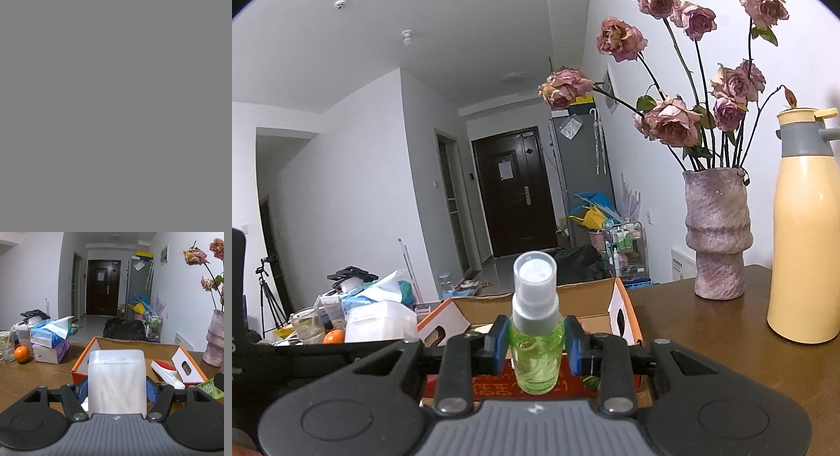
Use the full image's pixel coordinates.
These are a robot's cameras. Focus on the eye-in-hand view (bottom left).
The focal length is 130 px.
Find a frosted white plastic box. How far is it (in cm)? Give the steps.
Position in the image: (116, 380)
Endpoints: (87, 383), (146, 383)
Size in the image = 146 − 87 = 59 px
Real size ≈ 6.0 cm
Distance = focal length × real size ÷ size in the image = 130 × 6.0 ÷ 59 = 13.2 cm
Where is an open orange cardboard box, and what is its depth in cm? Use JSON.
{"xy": [82, 359], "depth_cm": 32.0}
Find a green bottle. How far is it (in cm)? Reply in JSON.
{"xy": [218, 393], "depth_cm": 11.9}
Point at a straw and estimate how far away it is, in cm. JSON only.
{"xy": [10, 332], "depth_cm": 37.0}
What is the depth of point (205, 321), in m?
0.878
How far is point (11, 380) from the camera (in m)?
0.289
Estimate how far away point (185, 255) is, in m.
0.250
